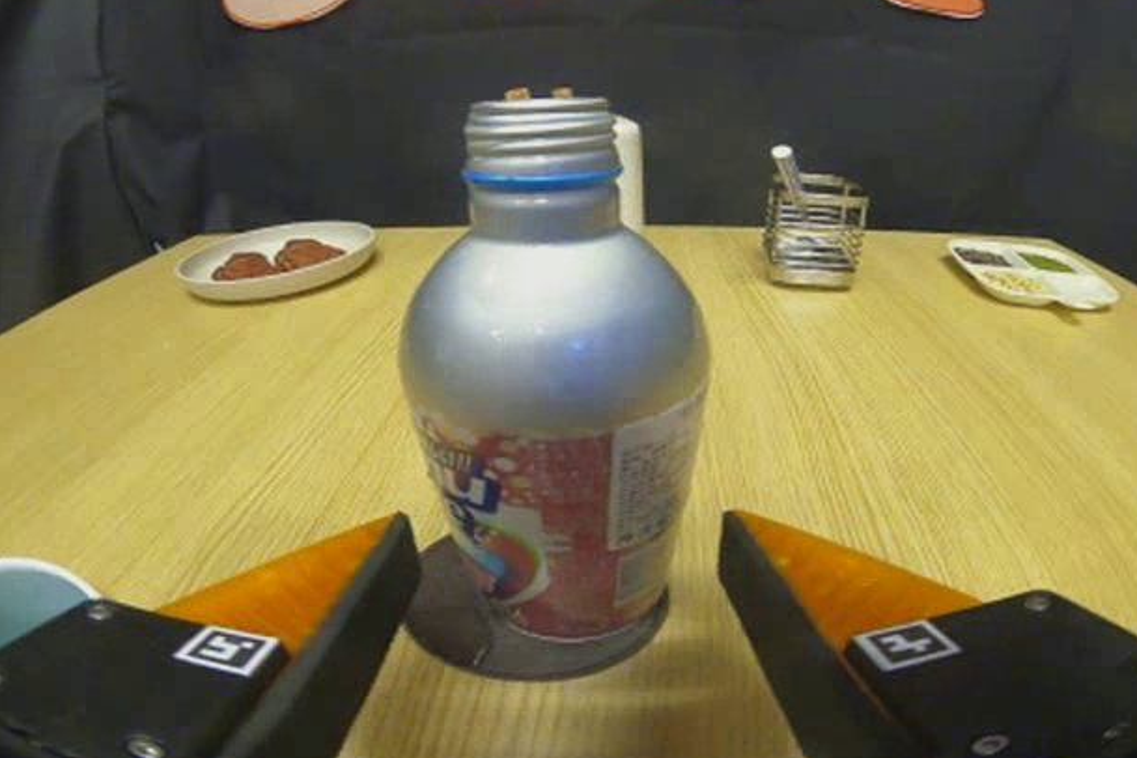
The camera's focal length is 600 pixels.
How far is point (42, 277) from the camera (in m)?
0.672
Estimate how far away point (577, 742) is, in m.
0.134
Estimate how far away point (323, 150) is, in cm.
83.4
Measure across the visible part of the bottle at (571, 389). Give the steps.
True span ~ 6.6 cm
Edges: (404, 389), (706, 389)
Span in pixels = 706 - 404 = 302 px
